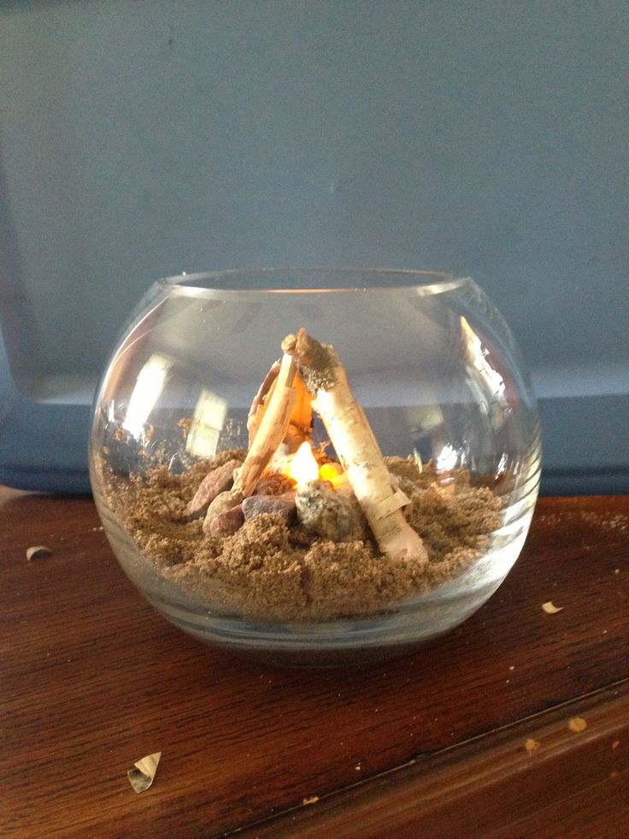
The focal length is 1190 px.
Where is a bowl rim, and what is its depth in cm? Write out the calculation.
Location: (313, 273)
Edge pixels: (156, 283), (472, 280)
Size in pixels = √((472 − 156)² + (283 − 280)²) = 316 px
Physical size ≈ 11.1 cm
Depth = focal length × physical size / size in pixels = 1190 × 11.1 / 316 = 41.8 cm
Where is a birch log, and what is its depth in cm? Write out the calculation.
Location: (355, 446)
Edge pixels: (301, 329), (415, 560)
Size in pixels = √((415 − 301)² + (560 − 329)²) = 258 px
Physical size ≈ 8.3 cm
Depth = focal length × physical size / size in pixels = 1190 × 8.3 / 258 = 38.3 cm
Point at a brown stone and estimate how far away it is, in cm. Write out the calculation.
Location: (212, 487)
Edge pixels: (188, 516), (236, 460)
Size in pixels = √((236 − 188)² + (516 − 460)²) = 74 px
Physical size ≈ 2.5 cm
Depth = focal length × physical size / size in pixels = 1190 × 2.5 / 74 = 40.2 cm
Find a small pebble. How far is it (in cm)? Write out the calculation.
Location: (324, 511)
Edge pixels: (301, 487), (348, 534)
Size in pixels = √((348 − 301)² + (534 − 487)²) = 66 px
Physical size ≈ 2.1 cm
Depth = focal length × physical size / size in pixels = 1190 × 2.1 / 66 = 37.9 cm
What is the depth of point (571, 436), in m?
0.551
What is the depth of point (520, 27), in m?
0.516
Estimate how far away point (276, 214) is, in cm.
55.4
